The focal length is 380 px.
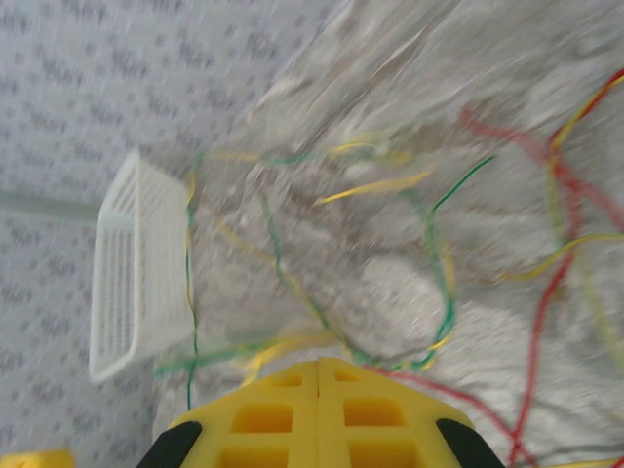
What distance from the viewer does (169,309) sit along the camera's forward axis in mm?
562

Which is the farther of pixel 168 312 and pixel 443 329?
pixel 168 312

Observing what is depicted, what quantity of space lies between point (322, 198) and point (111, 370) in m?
0.420

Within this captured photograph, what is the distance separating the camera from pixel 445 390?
0.277 m

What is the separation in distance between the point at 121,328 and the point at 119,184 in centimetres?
27.1

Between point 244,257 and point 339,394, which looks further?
point 244,257

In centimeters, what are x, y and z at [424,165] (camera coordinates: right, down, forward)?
(9.3, -5.8, 31.8)

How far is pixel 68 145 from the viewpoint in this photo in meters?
0.624

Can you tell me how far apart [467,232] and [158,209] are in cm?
49.7

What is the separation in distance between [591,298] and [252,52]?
1.522 ft

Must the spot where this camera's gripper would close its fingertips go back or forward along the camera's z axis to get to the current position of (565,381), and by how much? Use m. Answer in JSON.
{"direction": "forward", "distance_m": 0.127}

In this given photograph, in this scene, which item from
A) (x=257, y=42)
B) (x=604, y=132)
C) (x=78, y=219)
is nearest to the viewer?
(x=604, y=132)

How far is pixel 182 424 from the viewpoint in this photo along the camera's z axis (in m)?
0.063

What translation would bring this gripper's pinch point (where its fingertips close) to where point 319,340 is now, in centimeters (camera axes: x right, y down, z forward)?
(0.5, 7.2, 29.3)

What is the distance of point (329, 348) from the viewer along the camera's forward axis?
0.375 meters

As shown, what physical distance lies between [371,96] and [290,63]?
0.176 meters

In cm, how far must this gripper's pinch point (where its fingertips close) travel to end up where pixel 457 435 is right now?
4.1

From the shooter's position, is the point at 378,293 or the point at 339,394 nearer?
the point at 339,394

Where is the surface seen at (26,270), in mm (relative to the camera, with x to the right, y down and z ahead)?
(-541, 68, 712)

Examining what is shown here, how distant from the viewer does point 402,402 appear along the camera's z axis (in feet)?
0.227

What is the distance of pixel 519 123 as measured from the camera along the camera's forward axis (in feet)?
0.859

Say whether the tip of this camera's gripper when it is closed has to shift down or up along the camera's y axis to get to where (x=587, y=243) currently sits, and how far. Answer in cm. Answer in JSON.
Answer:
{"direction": "up", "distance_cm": 3.0}

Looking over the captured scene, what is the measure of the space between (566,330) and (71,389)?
787 mm

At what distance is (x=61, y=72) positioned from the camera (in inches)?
19.28

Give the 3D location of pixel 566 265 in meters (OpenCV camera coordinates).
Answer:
(0.154, 0.019, 0.228)

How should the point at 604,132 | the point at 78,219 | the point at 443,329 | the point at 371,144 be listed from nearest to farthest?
the point at 604,132
the point at 443,329
the point at 371,144
the point at 78,219

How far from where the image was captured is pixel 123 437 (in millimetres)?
714
